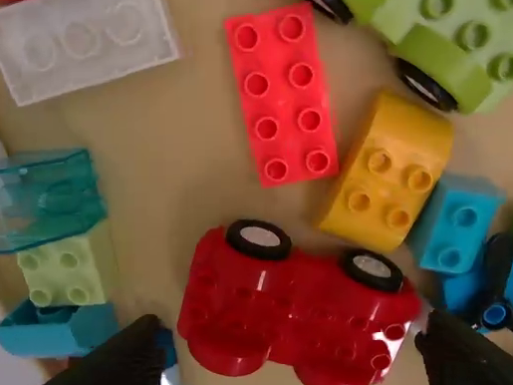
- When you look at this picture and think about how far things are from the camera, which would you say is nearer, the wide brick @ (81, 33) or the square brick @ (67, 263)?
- The wide brick is nearer the lens.
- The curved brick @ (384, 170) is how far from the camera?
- It's about 142 millimeters away.
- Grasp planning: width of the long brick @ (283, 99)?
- Just about 33 millimeters.
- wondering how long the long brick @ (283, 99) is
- Maybe 62 millimeters.
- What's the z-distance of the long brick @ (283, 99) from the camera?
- 144 millimeters.
